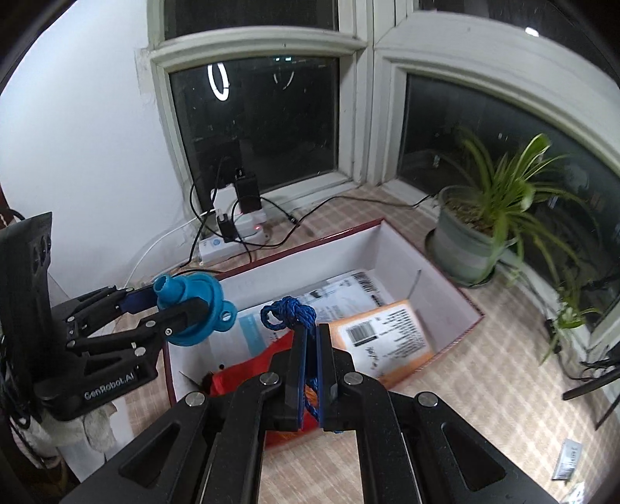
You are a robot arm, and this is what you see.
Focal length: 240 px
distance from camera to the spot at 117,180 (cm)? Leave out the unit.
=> 25.1
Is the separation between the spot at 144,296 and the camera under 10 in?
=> Yep
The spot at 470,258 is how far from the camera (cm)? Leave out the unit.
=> 30.6
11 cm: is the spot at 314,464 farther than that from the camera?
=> Yep
